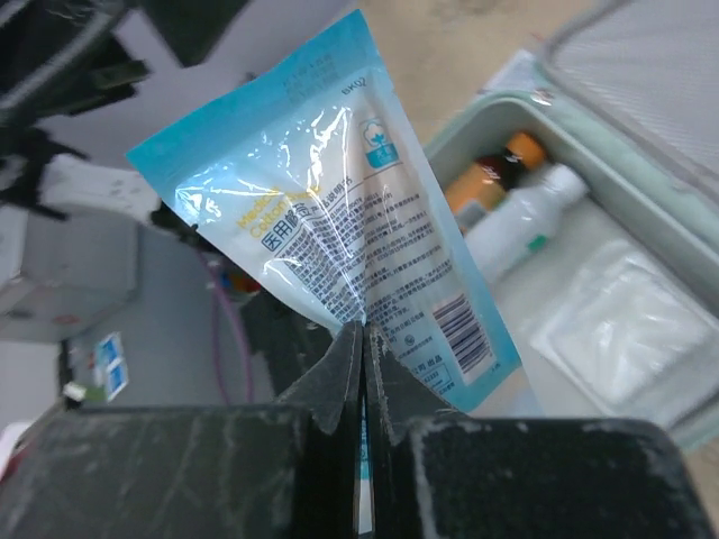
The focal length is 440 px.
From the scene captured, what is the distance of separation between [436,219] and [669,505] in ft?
0.453

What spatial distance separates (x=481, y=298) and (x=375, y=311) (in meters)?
0.046

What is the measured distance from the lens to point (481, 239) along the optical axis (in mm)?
338

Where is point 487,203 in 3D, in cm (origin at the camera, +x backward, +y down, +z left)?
(-35.1, -5.8, -9.4)

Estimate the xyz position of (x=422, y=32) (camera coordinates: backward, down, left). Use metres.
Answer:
(-0.489, -0.273, -0.061)

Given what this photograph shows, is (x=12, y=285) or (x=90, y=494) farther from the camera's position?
(x=12, y=285)

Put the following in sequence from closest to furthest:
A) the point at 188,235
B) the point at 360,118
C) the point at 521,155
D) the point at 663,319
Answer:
the point at 360,118 → the point at 663,319 → the point at 521,155 → the point at 188,235

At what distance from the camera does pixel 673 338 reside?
0.894ft

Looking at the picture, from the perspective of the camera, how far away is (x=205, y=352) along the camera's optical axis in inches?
22.14

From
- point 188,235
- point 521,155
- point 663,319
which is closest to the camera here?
point 663,319

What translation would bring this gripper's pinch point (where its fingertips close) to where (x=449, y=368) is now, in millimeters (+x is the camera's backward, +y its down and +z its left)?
(-16, 17, -32)

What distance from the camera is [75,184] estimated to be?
452 mm

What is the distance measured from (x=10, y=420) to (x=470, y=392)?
1.004 metres

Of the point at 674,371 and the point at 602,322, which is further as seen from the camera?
the point at 602,322

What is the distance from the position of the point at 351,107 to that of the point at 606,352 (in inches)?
9.58

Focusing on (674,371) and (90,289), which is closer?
(674,371)

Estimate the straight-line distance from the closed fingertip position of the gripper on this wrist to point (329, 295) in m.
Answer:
0.016

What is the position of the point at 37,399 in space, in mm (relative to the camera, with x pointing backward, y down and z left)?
(-810, 228, 614)

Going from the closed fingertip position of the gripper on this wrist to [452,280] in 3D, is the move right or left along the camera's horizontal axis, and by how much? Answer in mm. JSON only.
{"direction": "right", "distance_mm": 33}

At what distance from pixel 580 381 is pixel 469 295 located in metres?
0.184

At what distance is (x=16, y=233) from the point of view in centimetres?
58.4

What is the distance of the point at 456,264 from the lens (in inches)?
6.55

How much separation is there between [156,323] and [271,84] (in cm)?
58.5

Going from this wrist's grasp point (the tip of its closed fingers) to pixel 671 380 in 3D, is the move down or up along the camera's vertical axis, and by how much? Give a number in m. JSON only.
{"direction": "down", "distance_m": 0.047}

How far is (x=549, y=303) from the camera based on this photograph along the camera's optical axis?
0.335m

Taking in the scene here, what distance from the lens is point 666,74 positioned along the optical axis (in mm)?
266

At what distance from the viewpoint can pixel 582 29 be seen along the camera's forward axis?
1.002 ft
